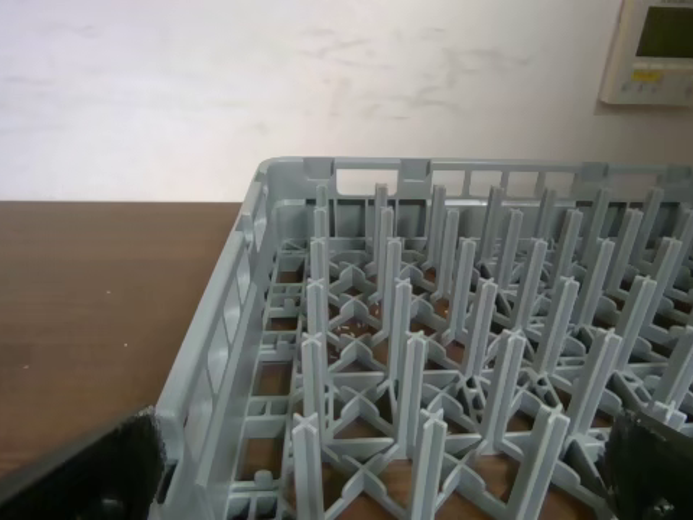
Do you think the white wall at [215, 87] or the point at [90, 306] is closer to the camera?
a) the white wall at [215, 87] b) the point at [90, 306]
b
